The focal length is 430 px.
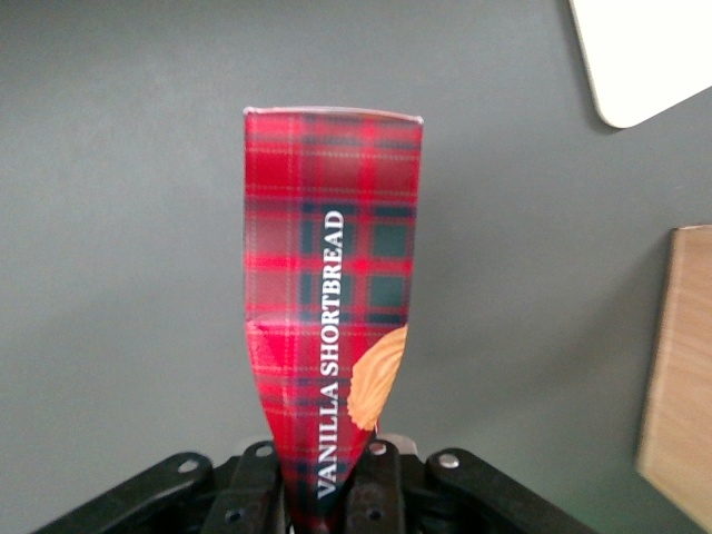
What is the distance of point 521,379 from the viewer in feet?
1.77

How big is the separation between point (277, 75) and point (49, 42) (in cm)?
18.7

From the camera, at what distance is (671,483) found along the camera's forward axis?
1.817ft

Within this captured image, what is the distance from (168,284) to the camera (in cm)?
42.8

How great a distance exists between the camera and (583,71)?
1.474 feet

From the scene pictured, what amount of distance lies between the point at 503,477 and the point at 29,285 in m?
0.46

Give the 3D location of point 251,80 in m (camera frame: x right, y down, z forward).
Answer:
(-0.098, -0.176, 0.394)

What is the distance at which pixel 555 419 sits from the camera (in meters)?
0.57

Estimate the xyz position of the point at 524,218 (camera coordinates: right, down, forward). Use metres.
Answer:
(0.185, -0.061, 0.482)

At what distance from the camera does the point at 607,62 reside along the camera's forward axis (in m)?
0.45

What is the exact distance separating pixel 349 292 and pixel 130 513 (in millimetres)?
70

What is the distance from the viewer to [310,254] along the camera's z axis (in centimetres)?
11.1

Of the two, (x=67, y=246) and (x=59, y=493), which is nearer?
(x=67, y=246)

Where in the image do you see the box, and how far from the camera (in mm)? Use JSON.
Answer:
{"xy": [332, 323], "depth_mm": 114}

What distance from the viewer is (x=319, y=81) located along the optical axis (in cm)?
40.5

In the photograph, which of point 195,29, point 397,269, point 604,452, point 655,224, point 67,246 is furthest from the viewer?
point 604,452

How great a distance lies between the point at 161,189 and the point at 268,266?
1.130ft

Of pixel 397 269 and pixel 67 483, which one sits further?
pixel 67 483
